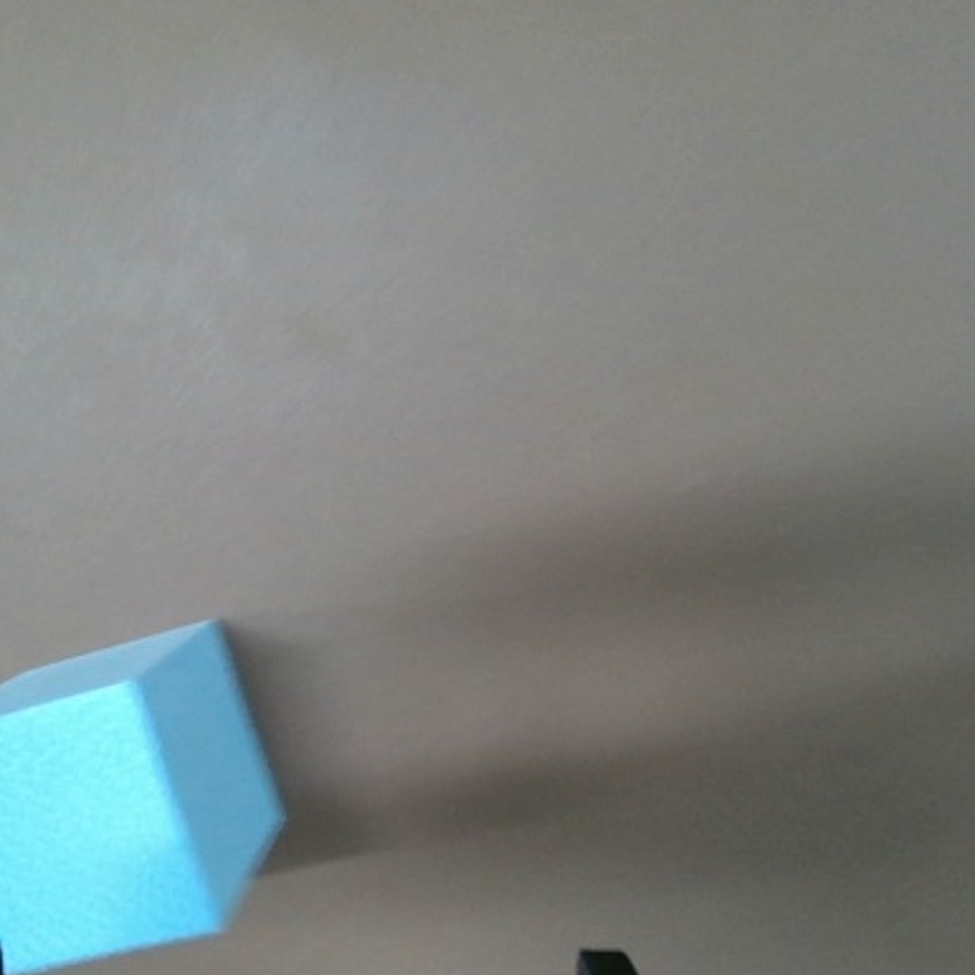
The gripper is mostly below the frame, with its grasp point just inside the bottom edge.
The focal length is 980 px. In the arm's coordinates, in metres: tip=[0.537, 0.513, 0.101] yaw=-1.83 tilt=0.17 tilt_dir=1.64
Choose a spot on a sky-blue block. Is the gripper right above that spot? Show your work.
Sky-blue block: at (94, 796)
Where the gripper would land: (381, 764)
Offset right in the picture ~ -0.055 m
Offset up in the picture ~ 0.010 m (measured in the arm's xy plane; from this camera angle, the point appears below the landing spot)
Picture right, in the arm's axes = (cos(yaw), sin(yaw)) = (cos(-1.83), sin(-1.83)) = (-0.256, -0.967)
Picture up, in the arm's axes = (-sin(yaw), cos(yaw)) = (0.967, -0.256)
Move = offset right * picture right + offset up * picture up = -0.055 * (-0.256, -0.967) + 0.010 * (0.967, -0.256) = (0.024, 0.051) m
Goal = tip + move = (0.537, 0.513) + (0.024, 0.051) = (0.561, 0.564) m
Length of the move = sqrt(0.024**2 + 0.051**2) = 0.056 m
Lined up (within 0.02 m)? 0.056 >= 0.02, so no
